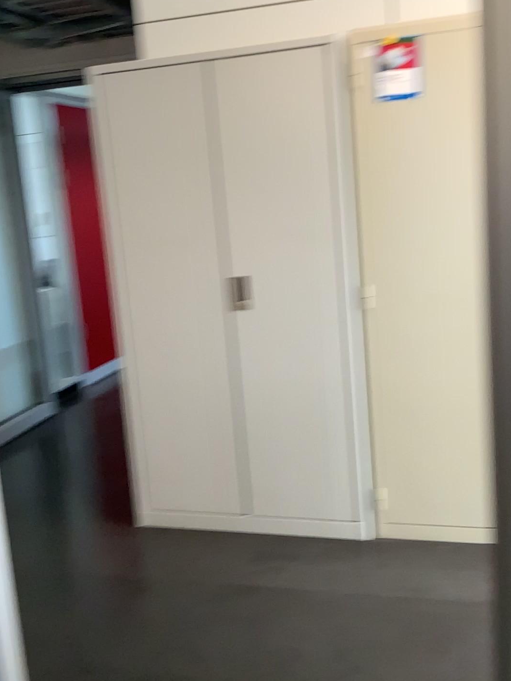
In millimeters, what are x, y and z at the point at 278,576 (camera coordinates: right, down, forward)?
(84, 844, 2773)

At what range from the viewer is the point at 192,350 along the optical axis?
3.09 m

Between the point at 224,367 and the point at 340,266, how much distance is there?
624mm

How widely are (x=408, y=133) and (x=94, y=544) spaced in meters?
2.02

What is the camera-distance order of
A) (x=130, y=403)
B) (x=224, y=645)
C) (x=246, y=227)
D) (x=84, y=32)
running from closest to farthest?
(x=224, y=645), (x=246, y=227), (x=130, y=403), (x=84, y=32)

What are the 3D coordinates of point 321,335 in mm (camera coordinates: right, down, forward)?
(253, -20, 2907)

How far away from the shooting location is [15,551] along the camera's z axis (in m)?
3.13

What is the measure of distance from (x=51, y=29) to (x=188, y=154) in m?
1.81

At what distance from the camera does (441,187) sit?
2.68 meters

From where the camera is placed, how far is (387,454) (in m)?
2.96

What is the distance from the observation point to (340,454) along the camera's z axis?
2.98 metres

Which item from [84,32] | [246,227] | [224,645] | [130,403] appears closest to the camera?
[224,645]

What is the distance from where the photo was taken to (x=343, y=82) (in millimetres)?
2697

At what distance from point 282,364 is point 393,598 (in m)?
0.94

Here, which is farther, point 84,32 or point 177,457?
point 84,32

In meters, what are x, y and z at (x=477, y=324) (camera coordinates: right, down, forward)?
(0.80, -0.06, 2.76)

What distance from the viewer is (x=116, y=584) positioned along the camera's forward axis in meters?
2.82

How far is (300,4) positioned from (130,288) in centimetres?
139

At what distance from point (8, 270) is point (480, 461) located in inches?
131

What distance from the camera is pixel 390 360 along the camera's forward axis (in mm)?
2876

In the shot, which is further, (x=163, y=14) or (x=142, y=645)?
(x=163, y=14)

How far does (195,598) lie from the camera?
105 inches
